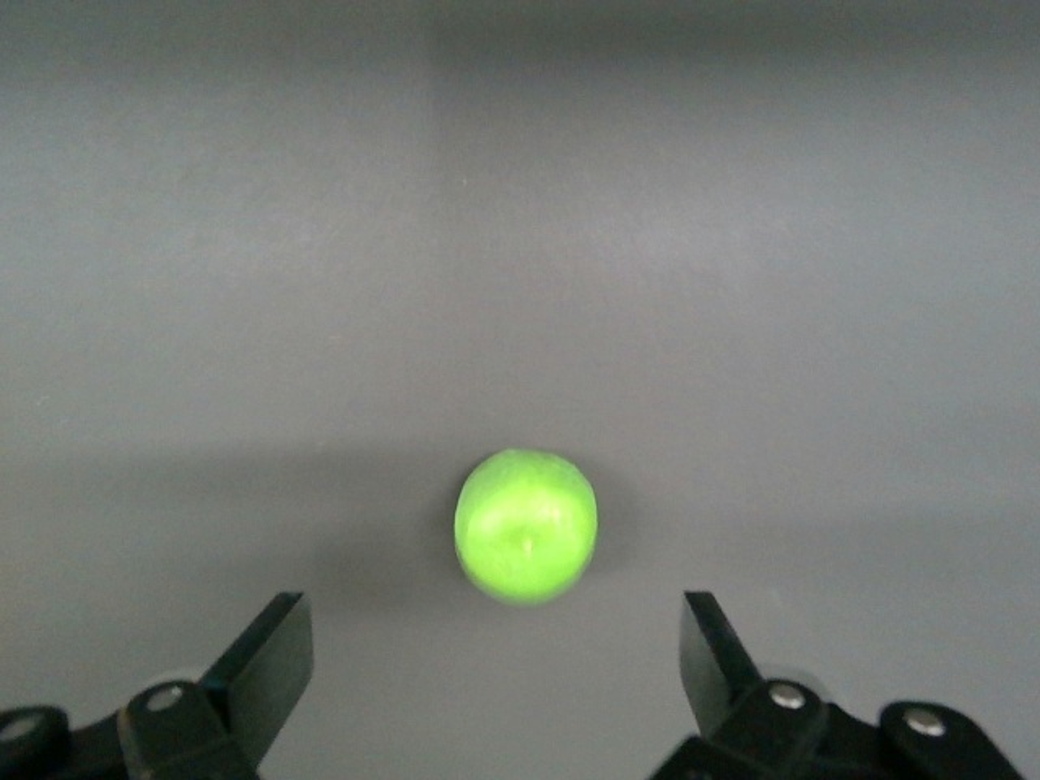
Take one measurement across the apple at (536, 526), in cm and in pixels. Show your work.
Actual size ≈ 7.3 cm
Edges: (454, 526), (597, 526)
Size in pixels = 597 − 454 = 143 px
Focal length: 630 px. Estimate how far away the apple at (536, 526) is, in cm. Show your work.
Distance = focal length × actual size / size in pixels = 630 × 7.3 / 143 = 32.2 cm
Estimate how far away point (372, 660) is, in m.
0.384
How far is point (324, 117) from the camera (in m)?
0.347
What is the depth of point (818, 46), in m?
0.344
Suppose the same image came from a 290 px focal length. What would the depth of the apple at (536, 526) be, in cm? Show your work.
Distance = focal length × actual size / size in pixels = 290 × 7.3 / 143 = 14.8 cm
